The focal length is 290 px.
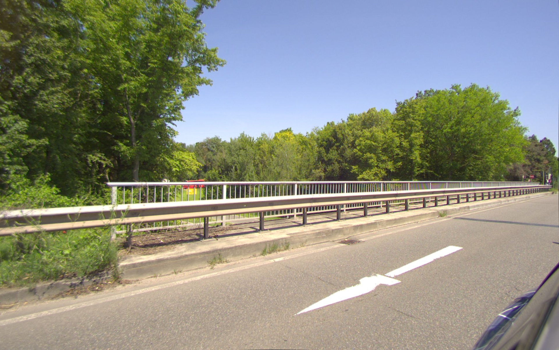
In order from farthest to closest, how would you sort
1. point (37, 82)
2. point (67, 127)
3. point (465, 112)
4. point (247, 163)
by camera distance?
point (247, 163)
point (465, 112)
point (67, 127)
point (37, 82)

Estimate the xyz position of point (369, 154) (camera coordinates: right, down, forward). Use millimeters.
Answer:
(11669, -2071, 35995)

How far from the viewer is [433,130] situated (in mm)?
42968

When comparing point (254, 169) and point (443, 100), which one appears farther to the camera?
point (254, 169)

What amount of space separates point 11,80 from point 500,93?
2049 inches

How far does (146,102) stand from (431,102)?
38297 millimetres

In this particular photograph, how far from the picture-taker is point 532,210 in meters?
12.8

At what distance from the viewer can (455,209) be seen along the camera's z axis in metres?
11.7

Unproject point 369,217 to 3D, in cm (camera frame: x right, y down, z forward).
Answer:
(277, 130, 856)

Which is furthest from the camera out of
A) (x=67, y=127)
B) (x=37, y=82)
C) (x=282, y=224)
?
(x=282, y=224)

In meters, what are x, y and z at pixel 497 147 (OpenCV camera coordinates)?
(28.83, -3.02, 37.59)

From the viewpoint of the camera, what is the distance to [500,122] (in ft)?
114

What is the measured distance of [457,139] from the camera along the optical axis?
40286 mm

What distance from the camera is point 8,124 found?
24.2ft

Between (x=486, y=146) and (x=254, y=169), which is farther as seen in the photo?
(x=254, y=169)

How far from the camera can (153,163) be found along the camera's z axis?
52.9ft

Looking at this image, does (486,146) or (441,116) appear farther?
(441,116)

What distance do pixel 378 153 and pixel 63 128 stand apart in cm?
3337

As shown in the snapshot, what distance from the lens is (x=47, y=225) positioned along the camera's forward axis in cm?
371

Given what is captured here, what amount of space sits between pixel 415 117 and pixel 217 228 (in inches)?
1168

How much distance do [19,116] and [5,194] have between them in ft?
6.35

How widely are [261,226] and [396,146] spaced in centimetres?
2077

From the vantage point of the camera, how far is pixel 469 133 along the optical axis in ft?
130
